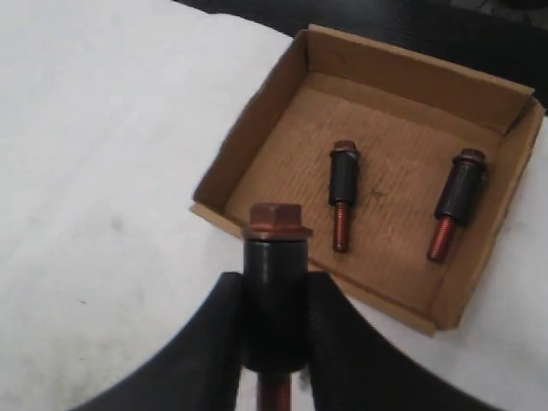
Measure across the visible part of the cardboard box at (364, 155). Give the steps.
True size: about 16.8 cm
Opposite edges: (251, 98), (502, 224)
Size in pixels = sqrt((502 - 251)^2 + (224 - 98)^2) = 281 px
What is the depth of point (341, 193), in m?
0.265
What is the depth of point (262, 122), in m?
0.297
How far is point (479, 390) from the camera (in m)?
0.225
